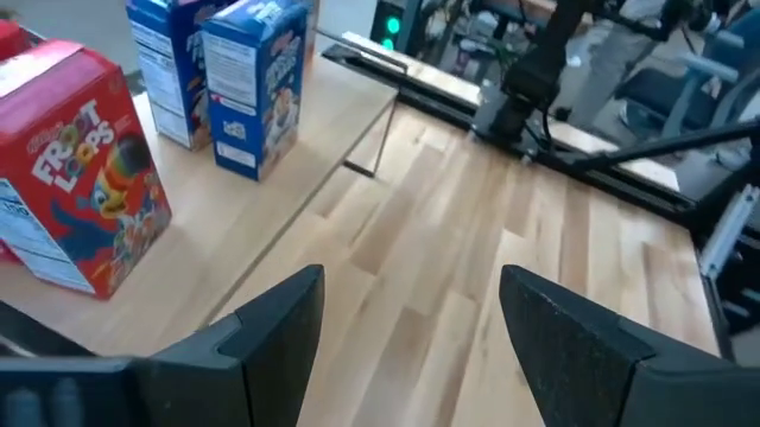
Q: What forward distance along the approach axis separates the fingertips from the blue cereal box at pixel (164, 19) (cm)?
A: 17.4
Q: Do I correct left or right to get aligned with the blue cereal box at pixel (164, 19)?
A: left
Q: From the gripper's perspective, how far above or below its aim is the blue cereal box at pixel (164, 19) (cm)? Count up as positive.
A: 9.1
